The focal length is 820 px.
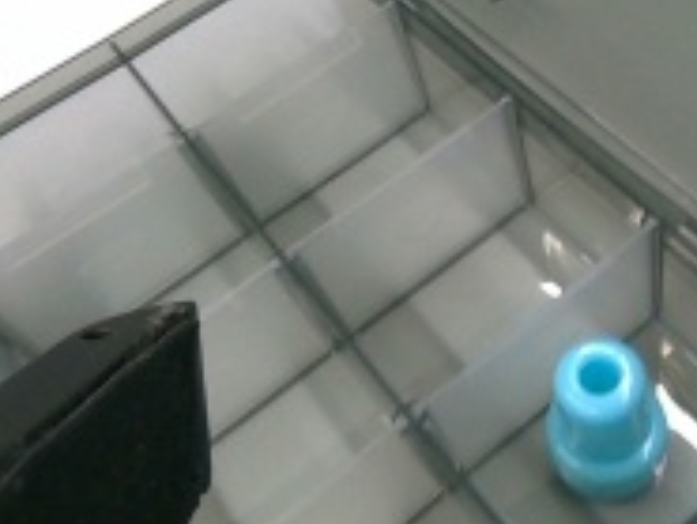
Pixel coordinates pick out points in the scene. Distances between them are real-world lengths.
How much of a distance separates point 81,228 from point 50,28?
0.472 ft

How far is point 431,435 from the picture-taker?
161 mm

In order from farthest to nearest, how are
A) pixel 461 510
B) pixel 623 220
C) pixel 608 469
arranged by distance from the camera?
pixel 623 220
pixel 461 510
pixel 608 469

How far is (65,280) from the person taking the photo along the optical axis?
22.0cm

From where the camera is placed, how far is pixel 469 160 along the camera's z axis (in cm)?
19.3

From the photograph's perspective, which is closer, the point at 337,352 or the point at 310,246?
the point at 310,246

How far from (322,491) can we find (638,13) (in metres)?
0.173

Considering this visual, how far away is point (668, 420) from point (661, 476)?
0.013m

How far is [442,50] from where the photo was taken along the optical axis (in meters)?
0.212

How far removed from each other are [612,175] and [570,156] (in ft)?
0.088

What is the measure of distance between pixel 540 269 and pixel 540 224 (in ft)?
0.045

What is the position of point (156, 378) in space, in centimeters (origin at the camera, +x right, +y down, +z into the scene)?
(-1.7, 1.1, 8.0)

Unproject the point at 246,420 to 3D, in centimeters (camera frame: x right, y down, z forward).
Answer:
(-2.4, 3.9, 21.1)

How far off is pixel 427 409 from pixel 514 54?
12.5 centimetres

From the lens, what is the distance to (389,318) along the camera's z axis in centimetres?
21.4

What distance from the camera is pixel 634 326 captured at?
0.186 metres

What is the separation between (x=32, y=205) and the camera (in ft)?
0.838

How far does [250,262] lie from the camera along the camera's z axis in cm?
23.7

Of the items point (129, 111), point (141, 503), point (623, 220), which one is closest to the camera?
point (141, 503)

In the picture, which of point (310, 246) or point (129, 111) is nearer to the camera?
point (310, 246)

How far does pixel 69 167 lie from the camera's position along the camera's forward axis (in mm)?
256

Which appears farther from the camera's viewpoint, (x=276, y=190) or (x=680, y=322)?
(x=276, y=190)

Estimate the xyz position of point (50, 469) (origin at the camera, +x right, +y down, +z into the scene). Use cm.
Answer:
(-2.2, 1.6, 6.7)
